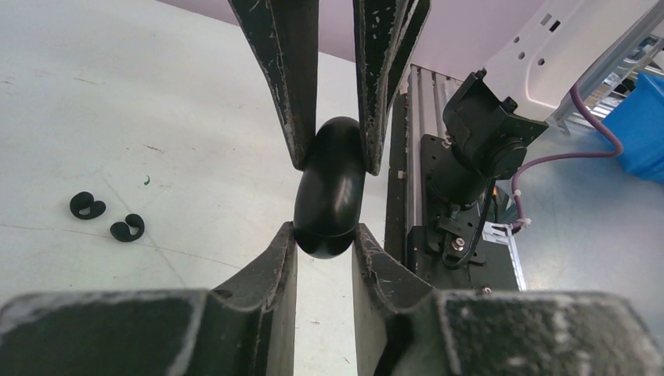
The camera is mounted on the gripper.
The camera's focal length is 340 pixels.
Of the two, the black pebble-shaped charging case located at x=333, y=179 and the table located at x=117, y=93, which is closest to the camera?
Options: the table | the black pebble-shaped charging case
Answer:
the black pebble-shaped charging case
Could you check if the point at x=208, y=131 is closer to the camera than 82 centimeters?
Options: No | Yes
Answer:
Yes
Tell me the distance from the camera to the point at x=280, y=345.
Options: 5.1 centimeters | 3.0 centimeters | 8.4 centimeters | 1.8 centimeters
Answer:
8.4 centimeters
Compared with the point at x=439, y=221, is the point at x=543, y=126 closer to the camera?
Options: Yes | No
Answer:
Yes
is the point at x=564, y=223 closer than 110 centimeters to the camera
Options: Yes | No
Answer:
Yes
